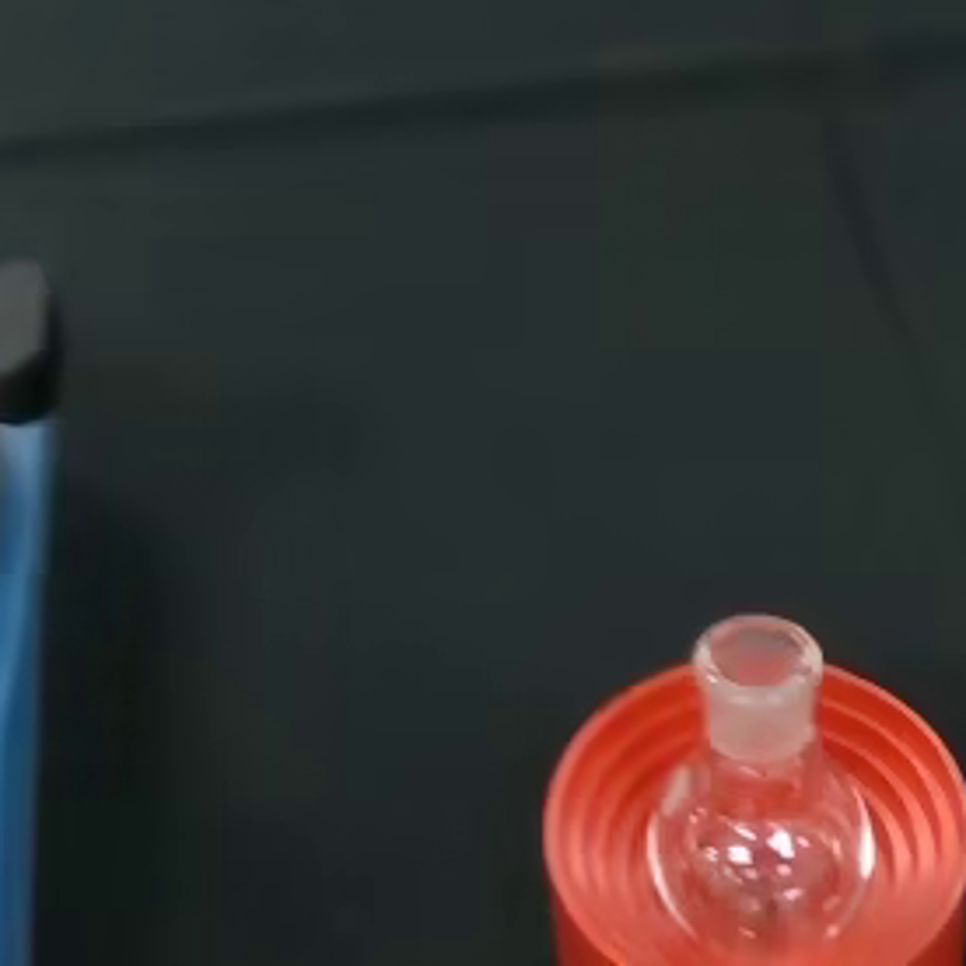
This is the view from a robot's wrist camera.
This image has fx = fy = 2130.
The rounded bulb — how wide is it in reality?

approx. 4.2 cm

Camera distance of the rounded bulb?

approx. 46.5 cm

